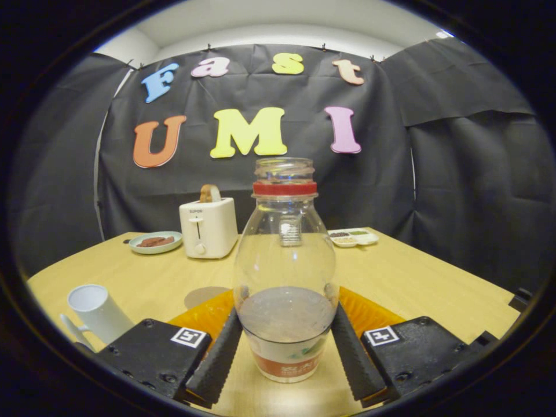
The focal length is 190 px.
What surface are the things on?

They are on a light wooden table.

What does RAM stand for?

Random access memory

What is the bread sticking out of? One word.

Toaster

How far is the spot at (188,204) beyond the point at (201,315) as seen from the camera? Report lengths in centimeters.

37.5

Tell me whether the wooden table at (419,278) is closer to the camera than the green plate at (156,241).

yes

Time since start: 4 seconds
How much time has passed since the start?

4 seconds have passed since the start.

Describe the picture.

A gripper holds a clear, uncapped bottle with some liquid in it over a table with a toaster, a cup and dishes, in front of a black curtain with colourful letters.

